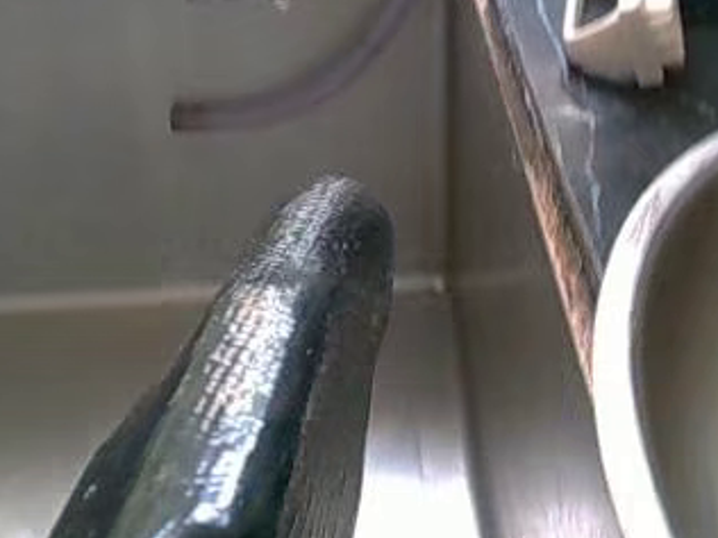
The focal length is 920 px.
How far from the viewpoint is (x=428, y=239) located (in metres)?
0.51

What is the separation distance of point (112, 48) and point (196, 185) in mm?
85

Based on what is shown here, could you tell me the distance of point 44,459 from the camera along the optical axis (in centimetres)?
47.1

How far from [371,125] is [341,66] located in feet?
0.12

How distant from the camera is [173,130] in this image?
0.47m

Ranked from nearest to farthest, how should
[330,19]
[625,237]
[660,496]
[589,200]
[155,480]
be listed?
1. [155,480]
2. [660,496]
3. [625,237]
4. [589,200]
5. [330,19]

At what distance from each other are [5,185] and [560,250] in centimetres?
37.5

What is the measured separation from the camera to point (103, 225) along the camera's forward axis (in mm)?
515

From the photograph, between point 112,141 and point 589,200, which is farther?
point 112,141

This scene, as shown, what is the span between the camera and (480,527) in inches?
15.82

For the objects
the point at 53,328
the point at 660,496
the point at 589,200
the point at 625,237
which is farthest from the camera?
the point at 53,328

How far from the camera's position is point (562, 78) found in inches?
10.26

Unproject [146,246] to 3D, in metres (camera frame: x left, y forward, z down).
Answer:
(0.116, 0.523, -0.014)

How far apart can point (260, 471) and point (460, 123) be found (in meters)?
0.34

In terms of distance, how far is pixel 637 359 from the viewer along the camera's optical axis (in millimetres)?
133

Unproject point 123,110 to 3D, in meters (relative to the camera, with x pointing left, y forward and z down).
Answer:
(0.117, 0.469, -0.081)

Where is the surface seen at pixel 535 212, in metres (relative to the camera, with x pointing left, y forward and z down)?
(-0.044, 0.223, -0.014)

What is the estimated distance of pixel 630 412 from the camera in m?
0.12

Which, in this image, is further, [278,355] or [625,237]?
[625,237]

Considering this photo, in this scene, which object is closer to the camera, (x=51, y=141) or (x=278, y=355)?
(x=278, y=355)

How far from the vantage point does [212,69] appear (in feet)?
1.48
